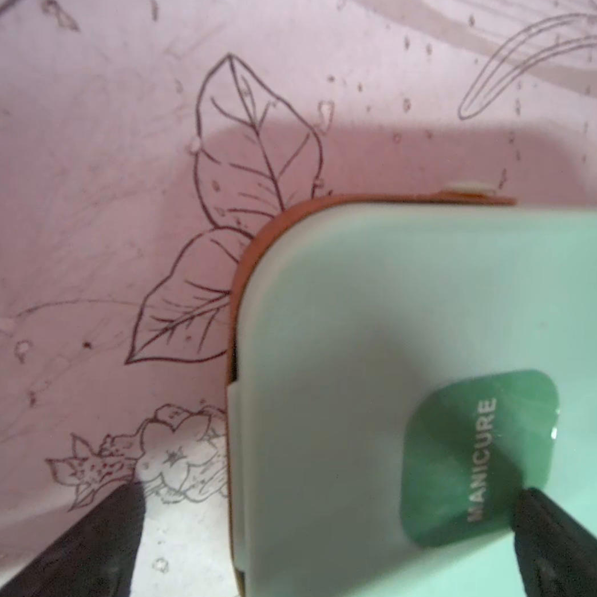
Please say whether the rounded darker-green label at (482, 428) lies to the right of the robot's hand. yes
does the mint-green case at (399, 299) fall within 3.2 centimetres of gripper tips no
